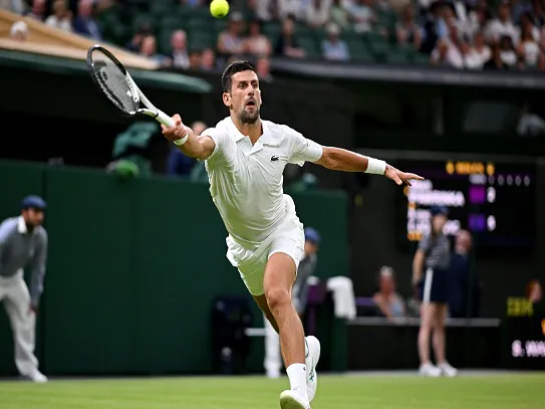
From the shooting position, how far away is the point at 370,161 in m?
9.09

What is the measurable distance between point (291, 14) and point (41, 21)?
585cm

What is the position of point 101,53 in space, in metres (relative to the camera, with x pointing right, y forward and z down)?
(-1.12, 8.04, -0.99)

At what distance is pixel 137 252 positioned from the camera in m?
17.1

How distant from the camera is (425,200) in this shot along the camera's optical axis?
22.3 m

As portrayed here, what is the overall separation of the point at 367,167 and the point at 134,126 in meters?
9.08

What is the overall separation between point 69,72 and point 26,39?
813 millimetres

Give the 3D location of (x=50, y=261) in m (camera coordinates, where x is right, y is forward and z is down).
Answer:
(-2.92, 16.07, 0.75)

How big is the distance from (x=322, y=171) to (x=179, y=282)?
5527 millimetres

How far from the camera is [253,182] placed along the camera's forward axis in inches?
333

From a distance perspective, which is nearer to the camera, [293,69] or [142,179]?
[142,179]

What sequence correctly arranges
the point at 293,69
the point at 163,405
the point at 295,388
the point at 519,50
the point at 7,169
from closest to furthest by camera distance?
the point at 295,388 < the point at 163,405 < the point at 7,169 < the point at 293,69 < the point at 519,50

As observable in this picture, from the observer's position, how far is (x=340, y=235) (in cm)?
1992

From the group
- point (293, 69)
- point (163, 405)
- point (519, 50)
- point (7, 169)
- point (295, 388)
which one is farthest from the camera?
point (519, 50)

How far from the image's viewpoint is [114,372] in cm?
1665

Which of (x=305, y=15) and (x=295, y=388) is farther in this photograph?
(x=305, y=15)

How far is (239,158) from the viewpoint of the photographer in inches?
330

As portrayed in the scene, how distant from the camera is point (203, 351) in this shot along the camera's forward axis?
58.1ft

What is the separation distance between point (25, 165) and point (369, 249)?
343 inches

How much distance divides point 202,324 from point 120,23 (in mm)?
6729

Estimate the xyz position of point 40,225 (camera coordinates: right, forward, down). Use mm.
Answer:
(-2935, 15464, 267)

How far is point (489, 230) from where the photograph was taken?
22.8 meters

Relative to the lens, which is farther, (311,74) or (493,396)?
(311,74)
